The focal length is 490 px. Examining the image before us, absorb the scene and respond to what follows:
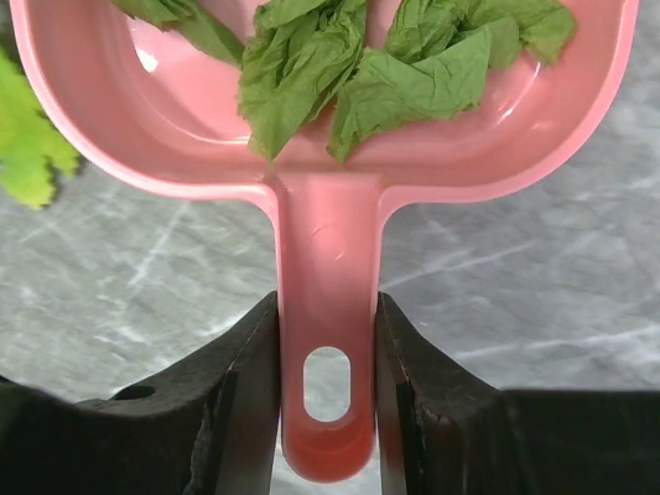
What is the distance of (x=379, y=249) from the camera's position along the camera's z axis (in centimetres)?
12.3

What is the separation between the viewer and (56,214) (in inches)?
6.92

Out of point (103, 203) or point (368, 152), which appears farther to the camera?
point (103, 203)

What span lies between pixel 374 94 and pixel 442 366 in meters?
0.072

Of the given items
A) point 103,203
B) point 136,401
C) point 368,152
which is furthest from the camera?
point 103,203

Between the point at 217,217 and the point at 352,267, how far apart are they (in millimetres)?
70

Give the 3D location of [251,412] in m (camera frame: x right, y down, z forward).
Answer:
(-0.014, 0.030, 0.088)

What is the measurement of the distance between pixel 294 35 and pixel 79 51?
0.177 feet

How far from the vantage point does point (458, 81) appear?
124mm

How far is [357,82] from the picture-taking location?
4.86 inches

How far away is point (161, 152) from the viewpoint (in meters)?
0.131

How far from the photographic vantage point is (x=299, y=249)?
12.3cm

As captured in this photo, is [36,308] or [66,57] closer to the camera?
[66,57]

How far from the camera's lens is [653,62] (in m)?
0.143

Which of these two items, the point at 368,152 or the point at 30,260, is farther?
the point at 30,260

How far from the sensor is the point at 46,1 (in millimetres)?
113

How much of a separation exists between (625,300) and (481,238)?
0.066 metres

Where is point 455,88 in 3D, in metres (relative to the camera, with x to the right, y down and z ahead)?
(0.032, -0.041, 0.124)

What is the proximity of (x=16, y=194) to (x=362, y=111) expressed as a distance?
0.409ft

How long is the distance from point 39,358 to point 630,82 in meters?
0.245

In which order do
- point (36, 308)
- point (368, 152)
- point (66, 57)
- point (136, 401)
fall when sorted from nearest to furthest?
point (136, 401), point (66, 57), point (368, 152), point (36, 308)

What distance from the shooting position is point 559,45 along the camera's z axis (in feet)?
0.408

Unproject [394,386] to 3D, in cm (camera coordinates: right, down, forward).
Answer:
(1.1, 2.3, 8.0)
